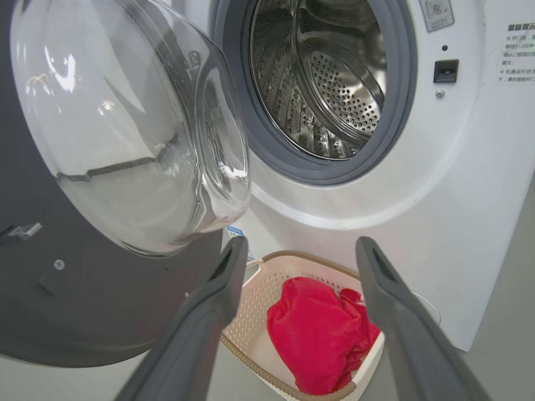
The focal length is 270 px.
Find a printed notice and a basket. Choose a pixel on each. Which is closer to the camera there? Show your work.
Printed notice: pixel (524, 46), depth ≈ 21.9 cm
Basket: pixel (284, 265), depth ≈ 59.1 cm
Depths: 21.9 < 59.1
Closer to the camera: printed notice
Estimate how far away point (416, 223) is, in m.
0.376
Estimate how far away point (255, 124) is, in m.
0.517
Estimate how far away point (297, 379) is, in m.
0.420
